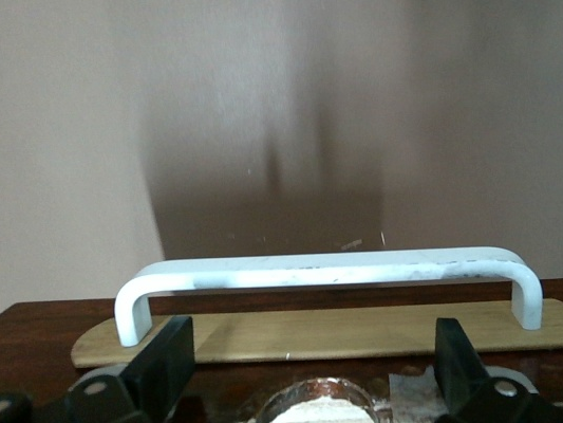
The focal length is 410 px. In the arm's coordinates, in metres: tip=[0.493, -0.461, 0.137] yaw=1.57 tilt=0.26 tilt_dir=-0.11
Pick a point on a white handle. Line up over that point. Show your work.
White handle: pixel (474, 261)
Spot straight below the gripper: (314, 328)
Gap right in the picture ≈ 0.061 m
Gap up in the picture ≈ 0.030 m
Picture right, in the arm's axes = (cos(yaw), sin(yaw)) = (cos(1.57), sin(1.57)) = (0.001, 1.000)
Picture up, in the arm's axes = (-sin(yaw), cos(yaw)) = (-1.000, 0.001)
Move = gap right · picture right + gap up · picture up = 0.061 · (0.001, 1.000) + 0.030 · (-1.000, 0.001) = (-0.030, 0.061) m
New position = tip + move = (0.493, -0.461) + (-0.030, 0.061) = (0.463, -0.400) m
Distance to move = √((-0.030)² + 0.061²) = 0.068 m
Lined up to begin with (within 0.02 m)? 0.068 ≥ 0.02, so no
